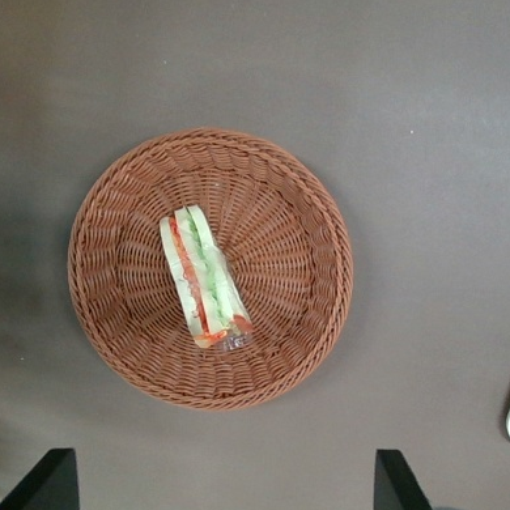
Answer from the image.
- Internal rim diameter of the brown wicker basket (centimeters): 27.5
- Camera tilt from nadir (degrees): 10
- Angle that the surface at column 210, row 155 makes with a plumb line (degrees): 32
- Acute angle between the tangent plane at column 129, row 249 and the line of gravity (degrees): 89
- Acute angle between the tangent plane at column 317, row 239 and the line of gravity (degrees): 31
